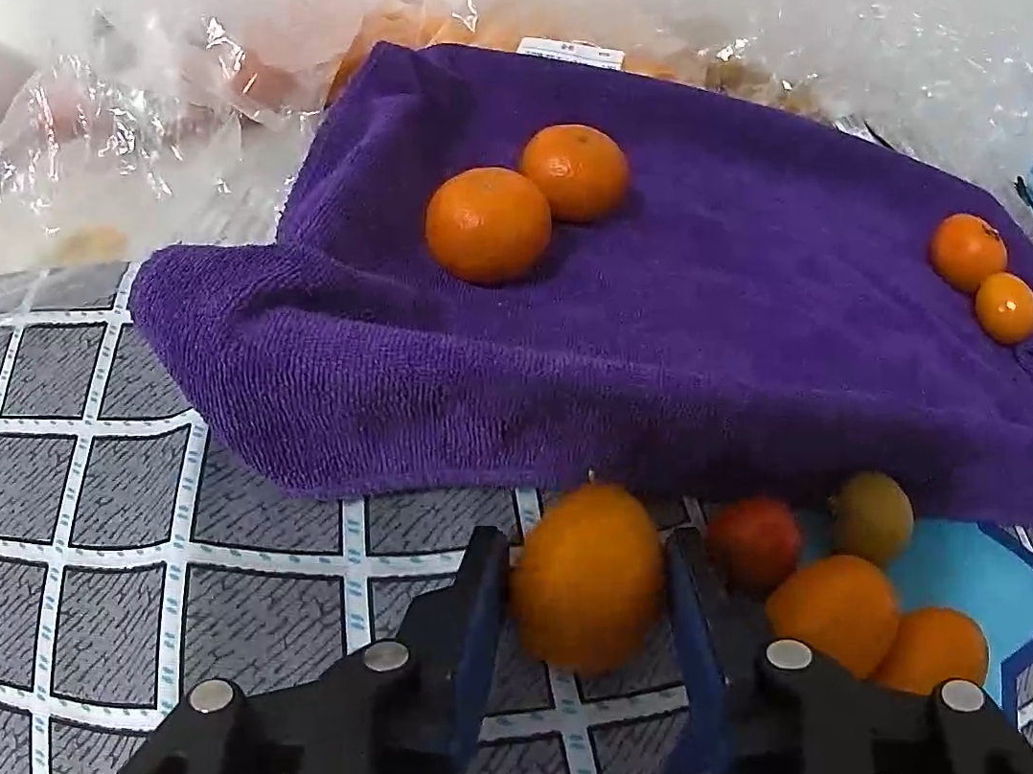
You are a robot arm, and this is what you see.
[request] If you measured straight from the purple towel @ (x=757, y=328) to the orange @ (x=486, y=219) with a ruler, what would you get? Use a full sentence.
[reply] The vector from the purple towel @ (x=757, y=328) to the orange @ (x=486, y=219) has a length of 0.096 m.
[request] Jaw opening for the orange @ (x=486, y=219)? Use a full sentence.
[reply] To fit around the orange @ (x=486, y=219), the fingers should spread 0.039 m.
